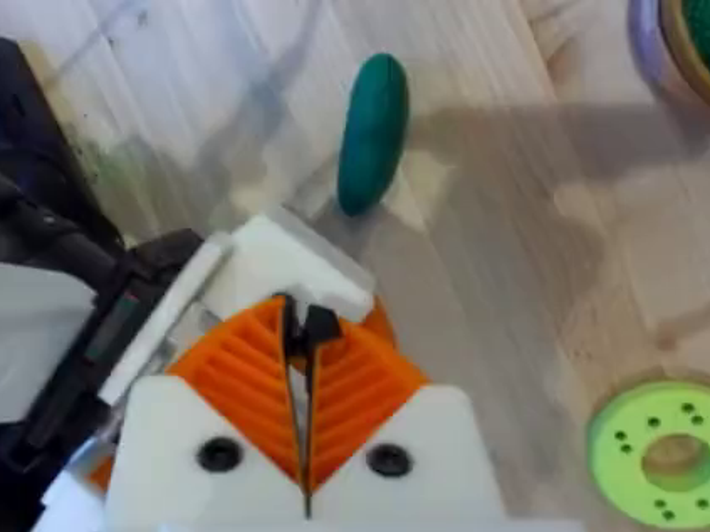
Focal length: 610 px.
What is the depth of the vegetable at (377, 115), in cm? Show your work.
Physical size ≈ 8.9 cm
Opposite edges: (361, 214), (388, 53)
Size in pixels = √((388 - 361)² + (214 - 53)²) = 163 px
Distance from the camera = focal length × physical size / size in pixels = 610 × 8.9 / 163 = 33.3 cm
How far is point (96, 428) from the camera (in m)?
0.268
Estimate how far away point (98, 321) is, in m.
0.211
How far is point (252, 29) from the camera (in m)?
0.367
